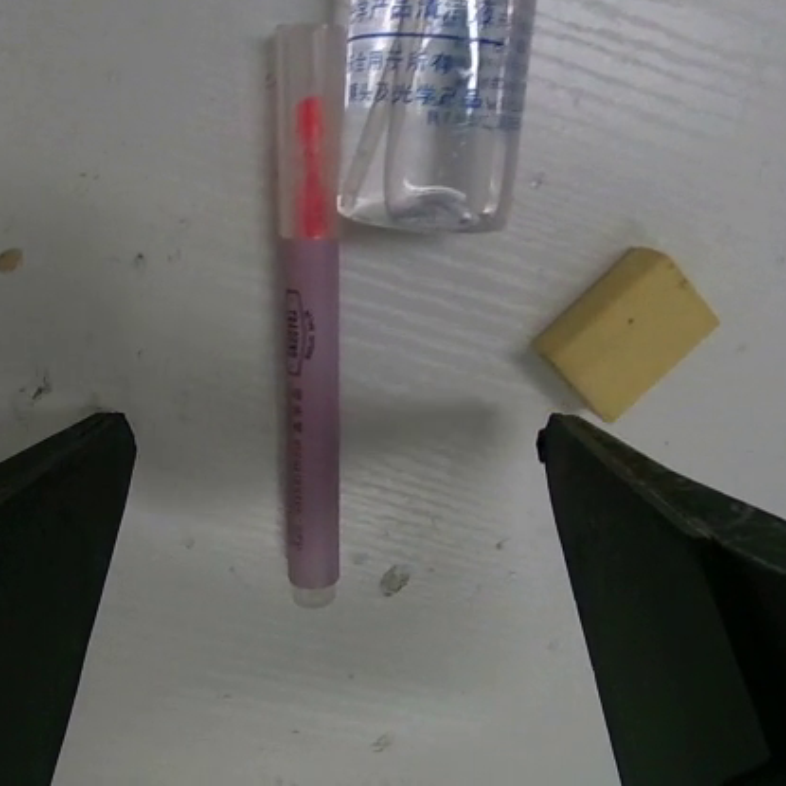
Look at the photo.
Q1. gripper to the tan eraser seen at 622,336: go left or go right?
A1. Right

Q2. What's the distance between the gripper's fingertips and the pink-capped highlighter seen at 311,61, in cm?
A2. Around 6.9 centimetres

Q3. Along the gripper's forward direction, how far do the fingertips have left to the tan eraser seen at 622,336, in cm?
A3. Around 1.6 centimetres

